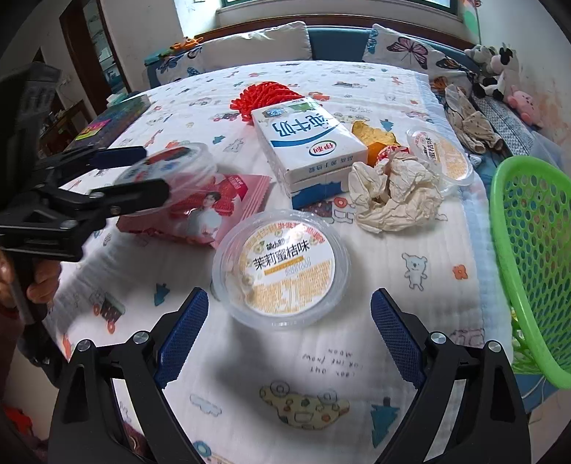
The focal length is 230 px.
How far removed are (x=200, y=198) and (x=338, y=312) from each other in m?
0.124

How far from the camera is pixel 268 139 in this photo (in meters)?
0.164

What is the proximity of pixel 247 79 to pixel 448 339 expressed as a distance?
20.10 inches

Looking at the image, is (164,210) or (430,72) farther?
(430,72)

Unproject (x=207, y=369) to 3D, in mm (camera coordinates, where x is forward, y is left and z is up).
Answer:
(114, 48, -84)

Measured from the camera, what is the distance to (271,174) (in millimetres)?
201

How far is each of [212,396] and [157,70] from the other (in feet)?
5.813

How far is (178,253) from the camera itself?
16.6cm

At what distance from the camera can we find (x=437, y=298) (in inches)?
4.67

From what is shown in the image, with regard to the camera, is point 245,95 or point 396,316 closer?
point 396,316

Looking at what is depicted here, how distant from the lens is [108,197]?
0.096 m

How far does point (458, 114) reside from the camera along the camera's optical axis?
2.156 ft

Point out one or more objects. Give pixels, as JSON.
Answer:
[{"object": "green basket", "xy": [507, 227]}]

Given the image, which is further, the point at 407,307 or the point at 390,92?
the point at 390,92

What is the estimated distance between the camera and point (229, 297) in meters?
0.111

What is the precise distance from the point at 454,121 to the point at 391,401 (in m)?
1.033

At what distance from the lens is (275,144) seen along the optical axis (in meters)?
0.158

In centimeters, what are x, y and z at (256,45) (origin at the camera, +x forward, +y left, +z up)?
(85.4, 15.5, 94.8)
